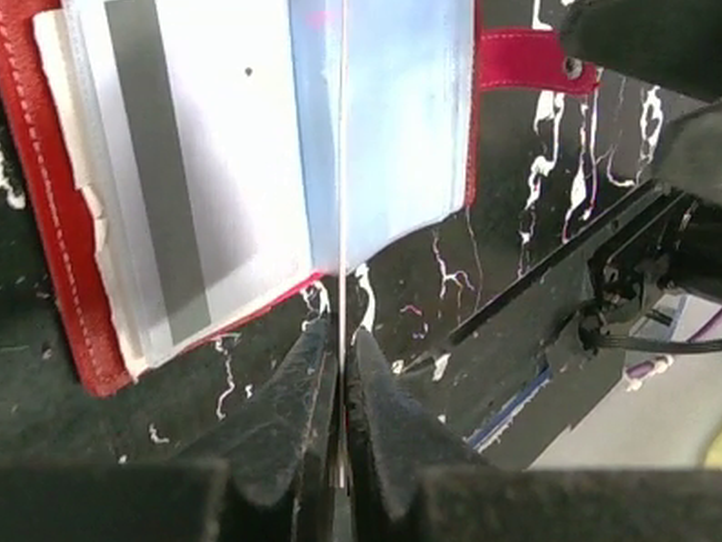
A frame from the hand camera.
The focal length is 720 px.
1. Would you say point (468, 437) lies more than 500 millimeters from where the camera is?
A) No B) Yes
A)
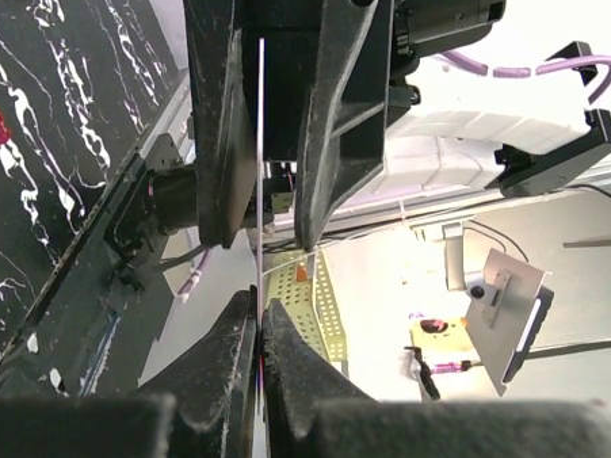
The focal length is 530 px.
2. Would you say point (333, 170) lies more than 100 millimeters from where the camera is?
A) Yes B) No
A)
